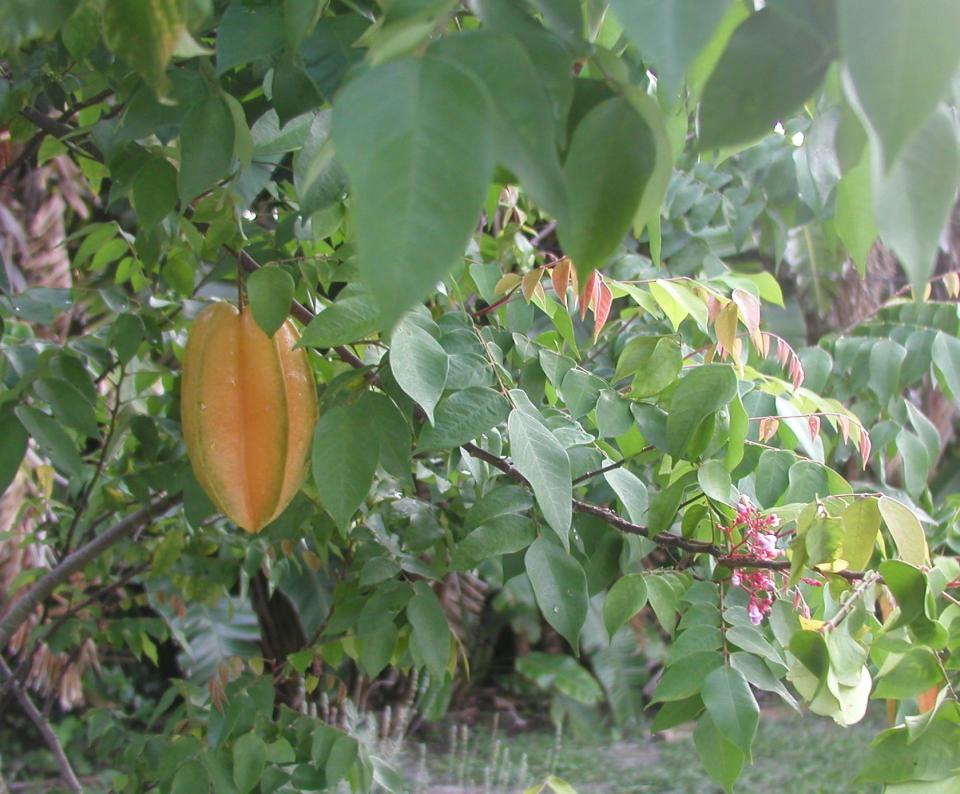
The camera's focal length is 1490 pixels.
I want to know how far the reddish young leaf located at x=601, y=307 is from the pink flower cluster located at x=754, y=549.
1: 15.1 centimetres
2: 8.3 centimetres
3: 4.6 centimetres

1

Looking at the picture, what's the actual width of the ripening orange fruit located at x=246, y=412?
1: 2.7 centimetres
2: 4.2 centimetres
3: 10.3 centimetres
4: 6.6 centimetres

4

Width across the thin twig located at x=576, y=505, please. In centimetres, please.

0.5 centimetres

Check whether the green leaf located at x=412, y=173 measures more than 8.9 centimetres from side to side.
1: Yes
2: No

2

